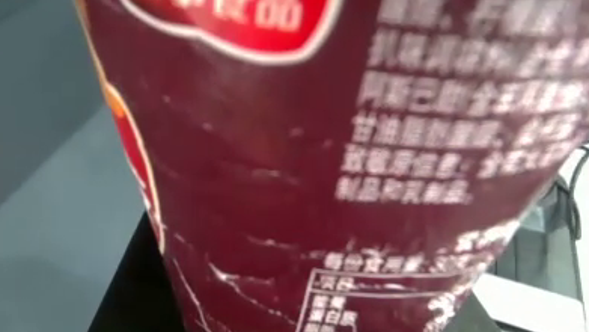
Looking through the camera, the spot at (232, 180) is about 1.9 inches away.
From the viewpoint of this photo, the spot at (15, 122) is 14.5 inches away.
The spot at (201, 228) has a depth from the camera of 2.1 inches.
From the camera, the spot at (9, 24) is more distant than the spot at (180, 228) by 15.5 inches.
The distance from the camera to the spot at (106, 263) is 12.3 inches.
